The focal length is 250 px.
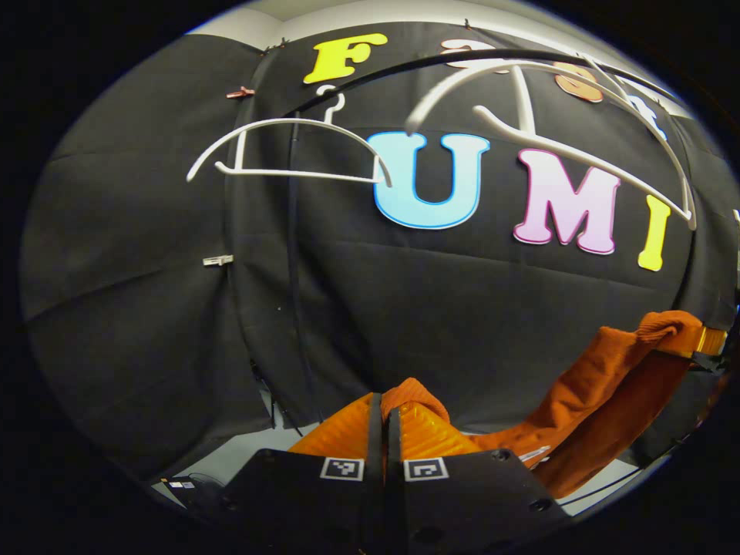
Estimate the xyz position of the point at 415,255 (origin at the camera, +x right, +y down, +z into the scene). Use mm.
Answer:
(122, -67, 644)

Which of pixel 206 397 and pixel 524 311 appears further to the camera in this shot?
pixel 206 397

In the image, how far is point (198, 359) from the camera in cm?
66.2

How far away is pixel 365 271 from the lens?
2.292 ft

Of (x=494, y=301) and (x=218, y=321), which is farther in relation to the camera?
(x=218, y=321)

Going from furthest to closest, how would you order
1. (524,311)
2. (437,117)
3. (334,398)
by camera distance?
(334,398) → (524,311) → (437,117)

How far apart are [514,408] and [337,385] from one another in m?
0.722

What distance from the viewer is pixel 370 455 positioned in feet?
0.230

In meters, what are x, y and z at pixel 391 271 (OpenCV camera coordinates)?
(0.060, -0.018, 0.676)

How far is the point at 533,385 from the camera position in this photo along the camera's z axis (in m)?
0.653

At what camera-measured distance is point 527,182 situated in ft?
1.657

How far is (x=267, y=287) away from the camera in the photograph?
80.2 centimetres

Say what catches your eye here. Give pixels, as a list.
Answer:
- dark rail (432,60)
- orange knit garment (586,408)

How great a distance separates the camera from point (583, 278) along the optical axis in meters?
0.503

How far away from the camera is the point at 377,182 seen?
0.412 metres

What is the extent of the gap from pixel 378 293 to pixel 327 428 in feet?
2.033

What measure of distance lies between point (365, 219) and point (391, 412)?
0.604 meters

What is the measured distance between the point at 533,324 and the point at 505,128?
707 mm
